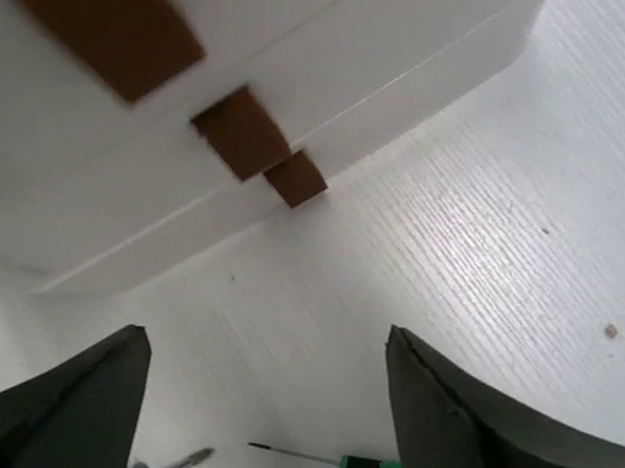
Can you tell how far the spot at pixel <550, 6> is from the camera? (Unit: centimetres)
28.7 cm

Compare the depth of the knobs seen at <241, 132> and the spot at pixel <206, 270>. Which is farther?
the spot at pixel <206, 270>

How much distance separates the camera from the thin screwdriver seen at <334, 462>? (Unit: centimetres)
28.2 cm

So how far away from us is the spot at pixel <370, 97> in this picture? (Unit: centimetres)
23.0 cm

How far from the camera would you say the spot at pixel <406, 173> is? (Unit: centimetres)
29.1 cm

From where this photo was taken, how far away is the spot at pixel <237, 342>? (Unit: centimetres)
29.8 cm

